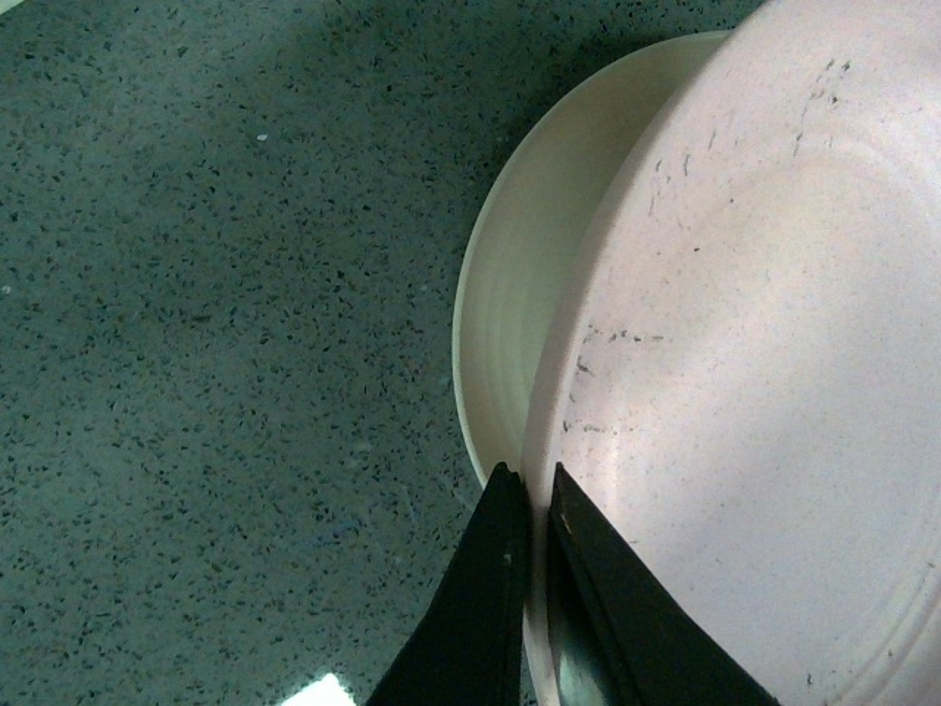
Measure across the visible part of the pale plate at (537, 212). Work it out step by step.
True span: about 13.7 cm
Edges: (460, 421), (637, 51)
Span in pixels = sqrt((637 - 460)^2 + (421 - 51)^2) = 410 px
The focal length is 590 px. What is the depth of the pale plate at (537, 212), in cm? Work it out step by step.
Depth = focal length * true span / span in pixels = 590 * 13.7 / 410 = 19.7 cm
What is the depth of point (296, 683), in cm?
20.7
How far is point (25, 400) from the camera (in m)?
0.190
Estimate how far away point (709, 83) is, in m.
0.095
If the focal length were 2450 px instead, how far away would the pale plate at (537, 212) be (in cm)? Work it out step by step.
Depth = focal length * true span / span in pixels = 2450 * 13.7 / 410 = 81.9 cm
